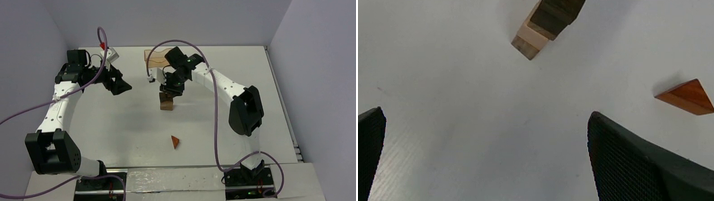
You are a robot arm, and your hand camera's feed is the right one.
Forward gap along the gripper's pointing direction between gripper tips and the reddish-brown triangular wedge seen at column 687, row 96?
It's 14.9 centimeters.
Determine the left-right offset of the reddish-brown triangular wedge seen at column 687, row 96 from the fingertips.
21.4 centimeters right or so.
